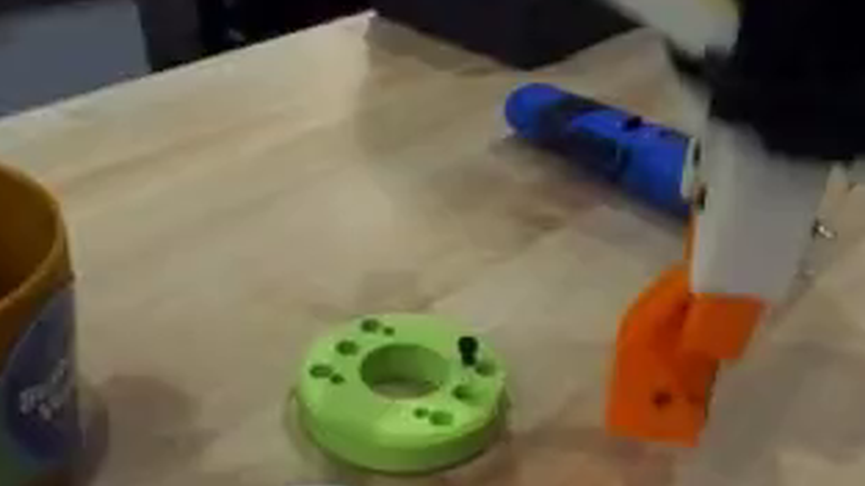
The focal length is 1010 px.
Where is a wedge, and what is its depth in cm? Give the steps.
Pixel: (664, 360)
Edge pixels: (625, 315), (721, 364)
Span in pixels = √((721 - 625)² + (364 - 315)²) = 108 px
Real span ≈ 4.1 cm
Depth = focal length × real span / span in pixels = 1010 × 4.1 / 108 = 38.3 cm
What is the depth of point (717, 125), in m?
0.315
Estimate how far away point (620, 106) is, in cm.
73.5
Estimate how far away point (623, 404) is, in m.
0.399
